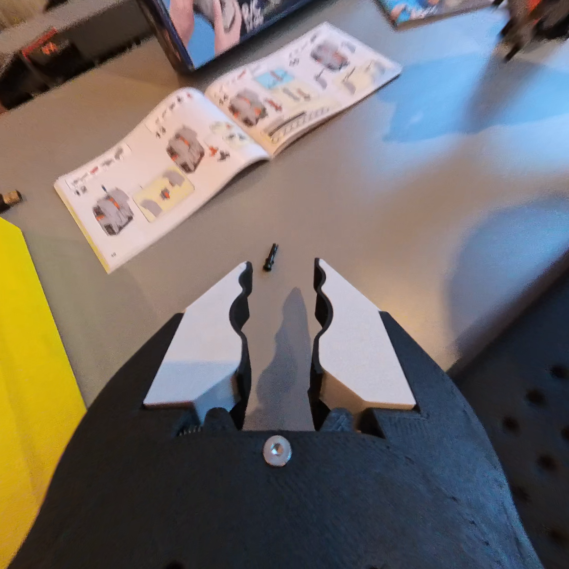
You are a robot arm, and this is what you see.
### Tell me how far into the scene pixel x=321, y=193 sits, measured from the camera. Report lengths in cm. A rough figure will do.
22

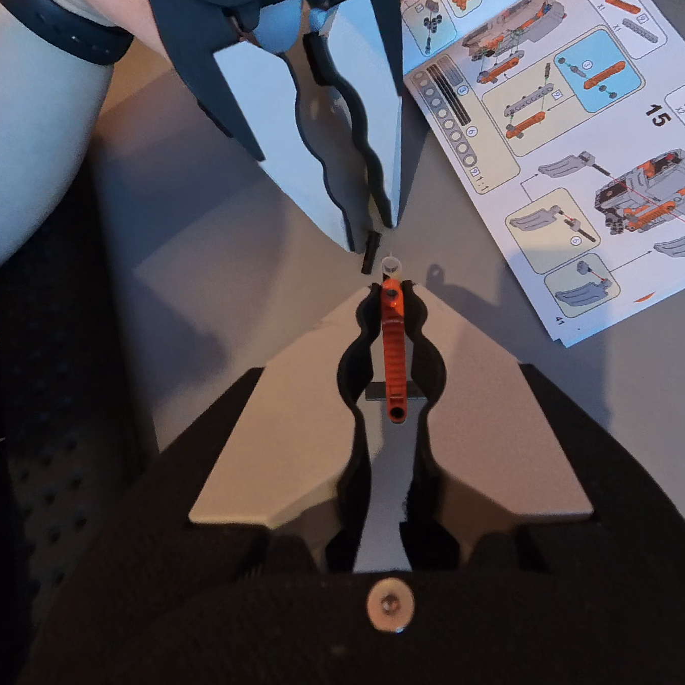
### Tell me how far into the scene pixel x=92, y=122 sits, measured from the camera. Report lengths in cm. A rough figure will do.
27

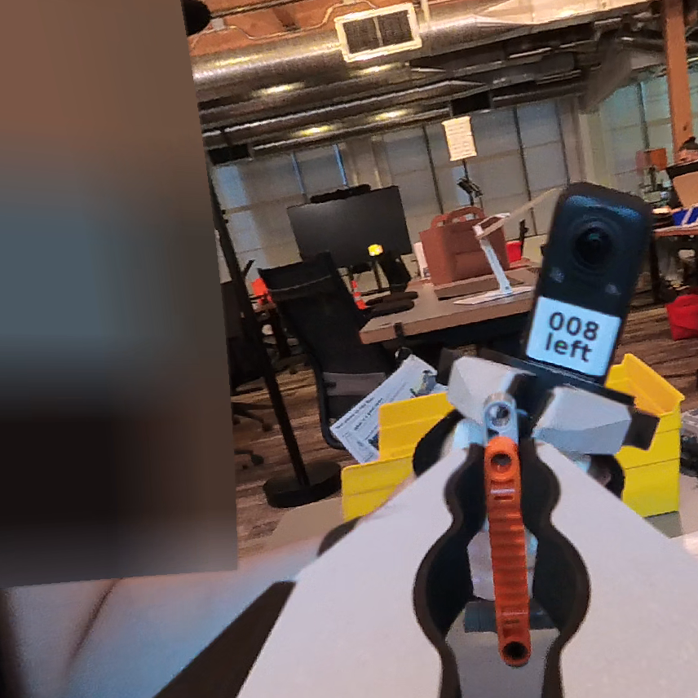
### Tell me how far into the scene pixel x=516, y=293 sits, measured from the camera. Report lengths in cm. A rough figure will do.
185

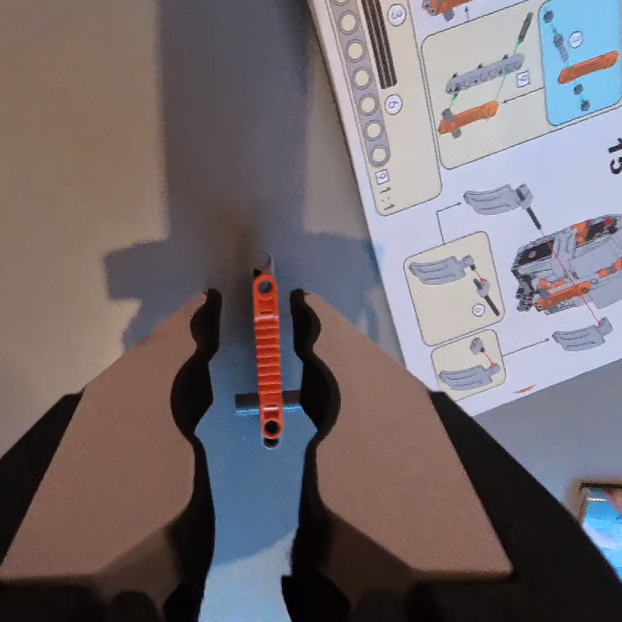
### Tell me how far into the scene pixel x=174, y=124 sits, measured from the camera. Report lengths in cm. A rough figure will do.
16

